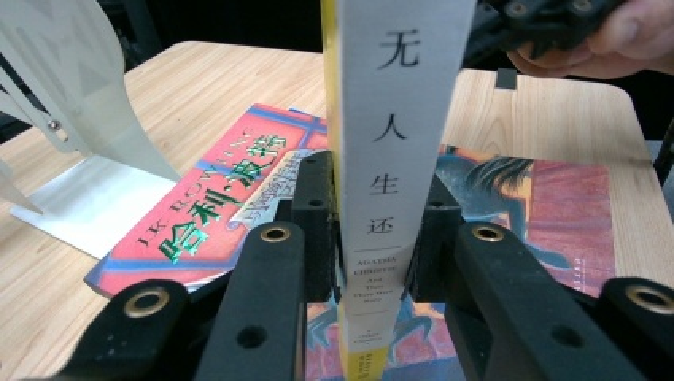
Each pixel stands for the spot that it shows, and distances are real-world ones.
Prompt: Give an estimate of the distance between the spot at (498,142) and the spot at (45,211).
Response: 0.39 m

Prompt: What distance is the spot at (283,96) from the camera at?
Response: 0.39 m

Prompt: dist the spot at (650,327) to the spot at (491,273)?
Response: 0.02 m

